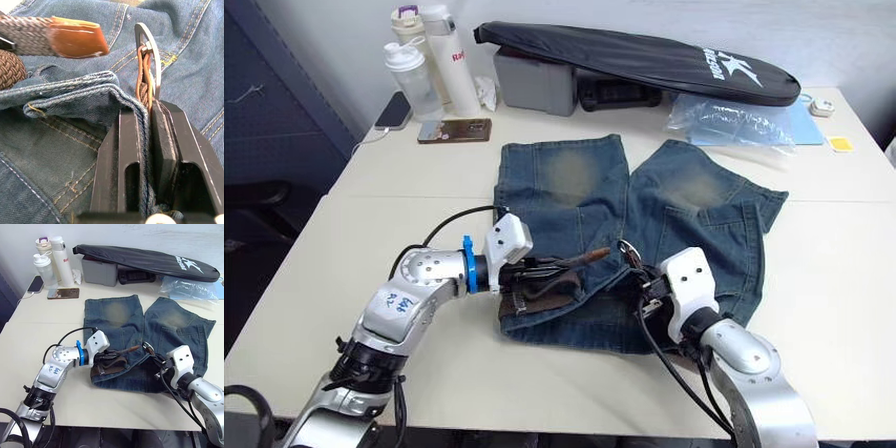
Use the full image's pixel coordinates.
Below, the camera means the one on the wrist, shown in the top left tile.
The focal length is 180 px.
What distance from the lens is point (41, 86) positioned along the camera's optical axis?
0.09 m

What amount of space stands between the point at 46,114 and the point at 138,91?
4.7cm

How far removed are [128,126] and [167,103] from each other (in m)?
0.02

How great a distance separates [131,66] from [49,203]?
0.13 m

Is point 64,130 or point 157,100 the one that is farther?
point 64,130

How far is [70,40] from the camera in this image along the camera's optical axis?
11.8cm

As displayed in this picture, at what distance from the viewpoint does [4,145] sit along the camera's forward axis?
0.12 m

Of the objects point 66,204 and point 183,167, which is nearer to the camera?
point 183,167

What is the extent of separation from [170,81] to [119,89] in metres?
0.09

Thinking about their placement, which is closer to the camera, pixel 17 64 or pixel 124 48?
pixel 17 64

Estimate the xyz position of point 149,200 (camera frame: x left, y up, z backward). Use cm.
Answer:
(-1.3, -3.1, -6.4)

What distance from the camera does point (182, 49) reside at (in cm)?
18.2

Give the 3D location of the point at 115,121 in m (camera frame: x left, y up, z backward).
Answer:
(-0.002, -0.004, -0.074)

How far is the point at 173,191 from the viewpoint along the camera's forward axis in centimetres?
6.3

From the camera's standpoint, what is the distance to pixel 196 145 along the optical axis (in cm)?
6.0

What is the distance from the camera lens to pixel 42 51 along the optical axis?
12.8 centimetres

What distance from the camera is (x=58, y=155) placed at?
11.0 cm
